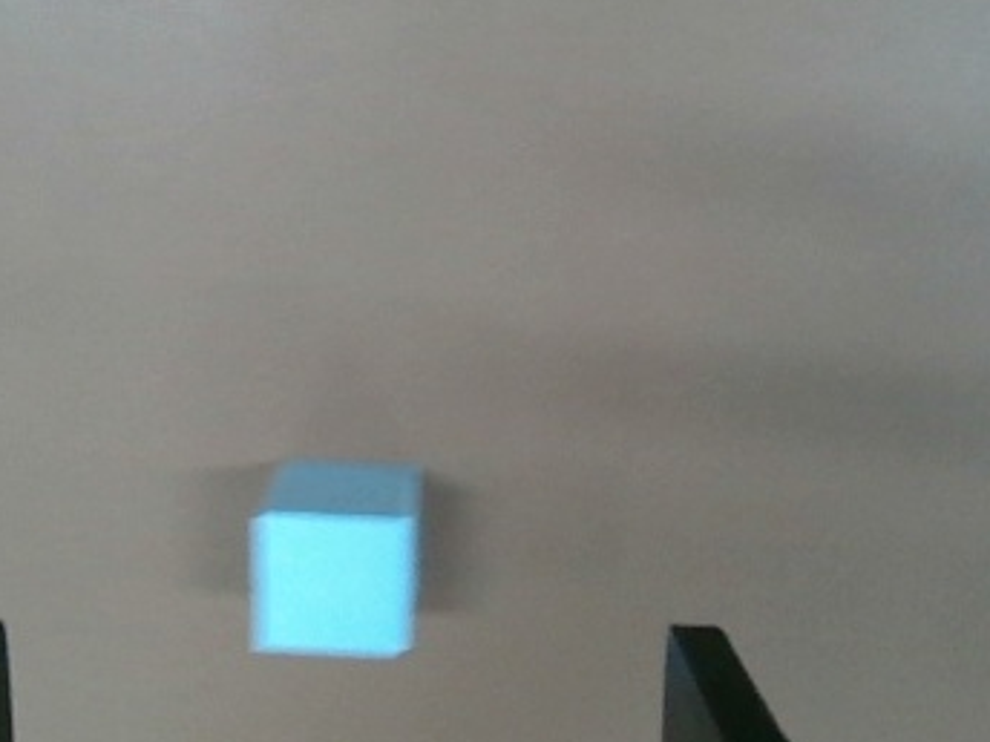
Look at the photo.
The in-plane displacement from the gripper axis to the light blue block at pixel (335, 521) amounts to 0.02 metres to the left and 0.06 metres down.
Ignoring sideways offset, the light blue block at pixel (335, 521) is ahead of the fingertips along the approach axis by 0.27 metres.
